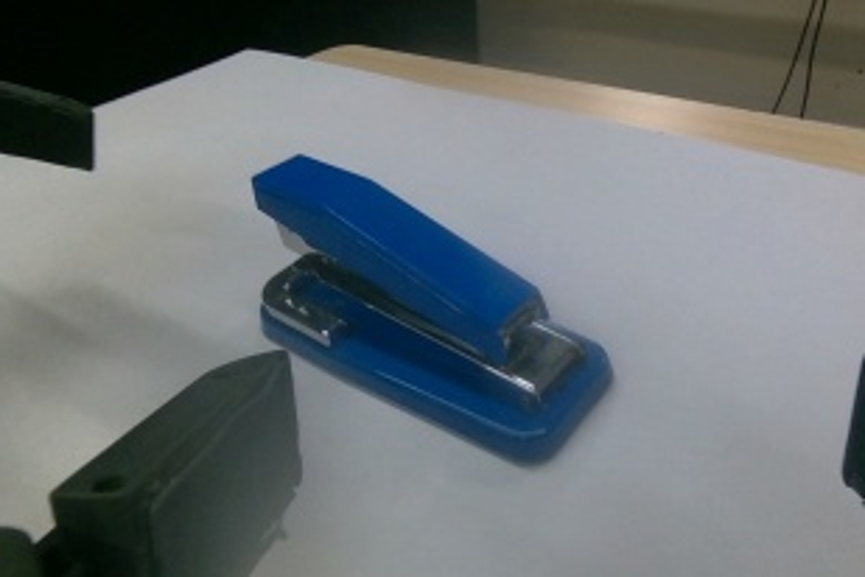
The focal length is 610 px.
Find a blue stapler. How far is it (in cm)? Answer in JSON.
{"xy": [396, 303], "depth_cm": 20.4}
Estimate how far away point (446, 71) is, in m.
0.51
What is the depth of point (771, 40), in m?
1.19
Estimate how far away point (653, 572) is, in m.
0.15
